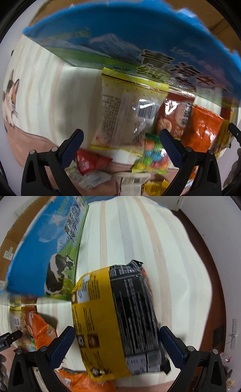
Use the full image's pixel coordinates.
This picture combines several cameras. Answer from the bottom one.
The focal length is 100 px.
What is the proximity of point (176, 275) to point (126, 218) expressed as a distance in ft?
0.480

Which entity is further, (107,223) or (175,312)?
(107,223)

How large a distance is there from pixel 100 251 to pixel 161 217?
0.147 m

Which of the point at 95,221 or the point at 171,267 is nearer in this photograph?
the point at 171,267

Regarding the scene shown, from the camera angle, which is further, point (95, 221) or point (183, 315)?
point (95, 221)

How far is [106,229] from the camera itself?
16.9cm

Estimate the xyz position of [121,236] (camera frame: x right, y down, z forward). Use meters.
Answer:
(0.003, -0.104, 0.162)

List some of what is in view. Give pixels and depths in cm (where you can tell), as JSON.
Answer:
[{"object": "box", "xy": [35, 251]}, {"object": "striped cream cloth", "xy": [142, 235], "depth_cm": 15.6}]

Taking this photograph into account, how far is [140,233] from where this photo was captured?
0.156 meters

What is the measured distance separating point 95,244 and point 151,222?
0.118 metres

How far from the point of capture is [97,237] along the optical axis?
17.0cm

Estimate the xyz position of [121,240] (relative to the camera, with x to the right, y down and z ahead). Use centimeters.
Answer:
(0.3, -9.4, 16.1)

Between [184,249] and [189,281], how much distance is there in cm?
5.9

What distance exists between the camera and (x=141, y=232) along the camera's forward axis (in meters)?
0.156

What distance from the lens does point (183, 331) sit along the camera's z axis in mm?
131

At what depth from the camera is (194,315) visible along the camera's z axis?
0.130 m

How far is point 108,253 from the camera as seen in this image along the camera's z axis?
0.162 m

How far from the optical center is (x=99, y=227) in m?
0.172
